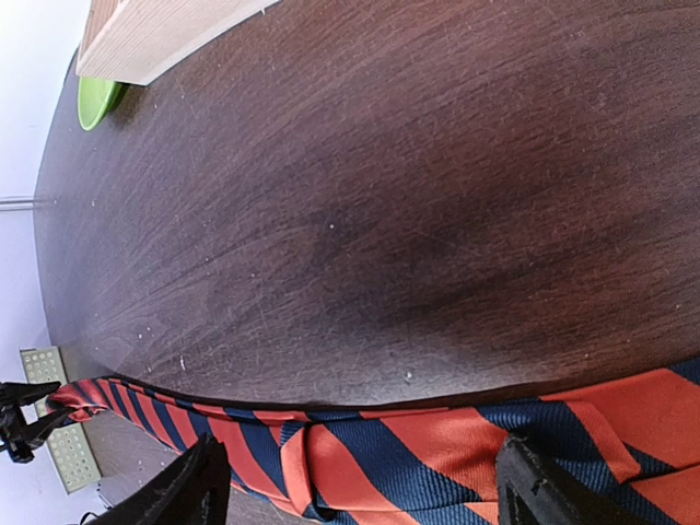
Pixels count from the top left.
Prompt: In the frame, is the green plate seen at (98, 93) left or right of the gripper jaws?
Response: left

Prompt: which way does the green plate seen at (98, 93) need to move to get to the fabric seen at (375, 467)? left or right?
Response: right

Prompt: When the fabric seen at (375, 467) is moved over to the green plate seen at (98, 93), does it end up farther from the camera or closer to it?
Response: farther

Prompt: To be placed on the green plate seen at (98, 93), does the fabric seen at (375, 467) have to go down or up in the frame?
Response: up

